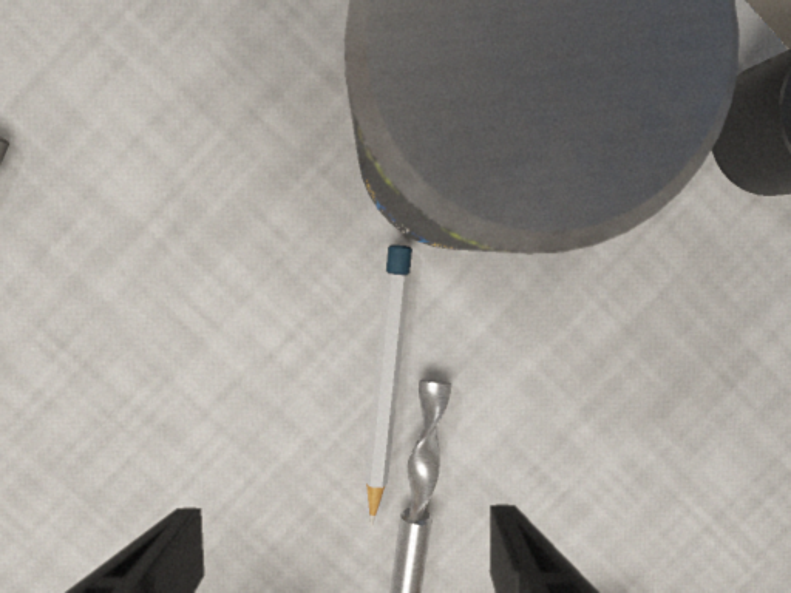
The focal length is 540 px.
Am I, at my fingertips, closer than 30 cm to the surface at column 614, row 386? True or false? True
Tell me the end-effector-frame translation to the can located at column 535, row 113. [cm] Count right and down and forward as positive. [3.5, -8.2, -0.2]
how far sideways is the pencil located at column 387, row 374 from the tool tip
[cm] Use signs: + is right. 0.7
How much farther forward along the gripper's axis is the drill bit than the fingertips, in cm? 9.7
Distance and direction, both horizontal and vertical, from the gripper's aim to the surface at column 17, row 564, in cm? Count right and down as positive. [-13.8, 6.7]
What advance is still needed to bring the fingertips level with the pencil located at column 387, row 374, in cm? 9.8
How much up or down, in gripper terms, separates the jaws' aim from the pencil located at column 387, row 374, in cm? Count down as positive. -0.9
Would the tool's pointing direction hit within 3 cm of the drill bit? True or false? False
